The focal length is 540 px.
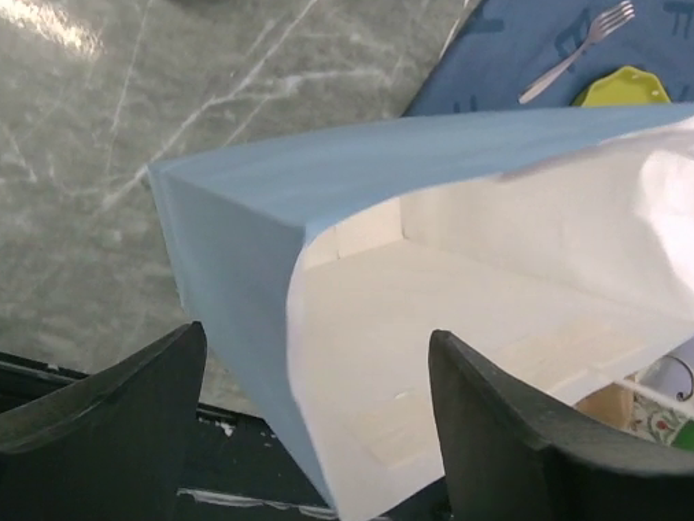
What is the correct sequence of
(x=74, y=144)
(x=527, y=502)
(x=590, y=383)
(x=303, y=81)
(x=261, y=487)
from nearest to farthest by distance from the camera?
1. (x=527, y=502)
2. (x=590, y=383)
3. (x=74, y=144)
4. (x=303, y=81)
5. (x=261, y=487)

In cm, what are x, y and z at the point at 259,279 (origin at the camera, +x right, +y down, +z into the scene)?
(-3.1, 0.7, 18.8)

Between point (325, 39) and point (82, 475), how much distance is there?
39.9 centimetres

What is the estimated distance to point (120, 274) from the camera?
15.14 inches

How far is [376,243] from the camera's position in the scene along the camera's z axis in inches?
19.20

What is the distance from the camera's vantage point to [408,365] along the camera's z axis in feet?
0.935

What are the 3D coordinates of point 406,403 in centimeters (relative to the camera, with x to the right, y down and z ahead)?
(2.8, 6.7, 25.1)

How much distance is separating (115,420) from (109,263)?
31.9 centimetres

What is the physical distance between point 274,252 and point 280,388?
49 millimetres

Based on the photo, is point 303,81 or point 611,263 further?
point 303,81

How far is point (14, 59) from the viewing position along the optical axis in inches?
12.82

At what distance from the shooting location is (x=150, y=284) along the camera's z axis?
1.301 feet

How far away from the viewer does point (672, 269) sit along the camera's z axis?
275 millimetres

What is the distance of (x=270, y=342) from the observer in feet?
0.605

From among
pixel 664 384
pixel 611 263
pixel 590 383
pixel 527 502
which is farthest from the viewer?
pixel 664 384

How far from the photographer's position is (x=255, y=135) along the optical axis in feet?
1.348

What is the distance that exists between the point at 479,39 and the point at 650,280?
283 millimetres

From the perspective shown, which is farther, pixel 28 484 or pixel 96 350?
pixel 96 350

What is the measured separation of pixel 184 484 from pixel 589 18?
58.5 centimetres

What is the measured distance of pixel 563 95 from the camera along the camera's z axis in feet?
1.811

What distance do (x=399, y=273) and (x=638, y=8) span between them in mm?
418

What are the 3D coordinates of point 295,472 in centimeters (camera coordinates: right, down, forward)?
(-4.9, 20.0, 49.9)

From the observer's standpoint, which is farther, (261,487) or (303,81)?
(261,487)
